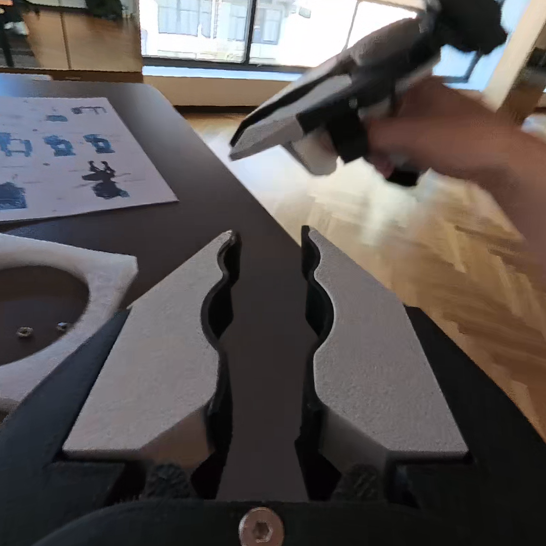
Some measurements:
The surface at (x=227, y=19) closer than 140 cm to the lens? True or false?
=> false
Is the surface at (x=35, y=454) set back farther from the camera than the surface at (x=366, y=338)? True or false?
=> false
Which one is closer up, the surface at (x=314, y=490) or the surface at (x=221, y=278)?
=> the surface at (x=221, y=278)
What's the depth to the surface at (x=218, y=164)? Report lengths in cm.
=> 44.2 cm
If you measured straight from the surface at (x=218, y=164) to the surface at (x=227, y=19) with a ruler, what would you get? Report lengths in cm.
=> 370.8 cm
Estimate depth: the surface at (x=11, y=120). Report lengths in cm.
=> 42.6 cm
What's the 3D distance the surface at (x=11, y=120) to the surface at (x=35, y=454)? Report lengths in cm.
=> 48.6 cm
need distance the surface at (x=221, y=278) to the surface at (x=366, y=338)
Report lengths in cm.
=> 4.2 cm
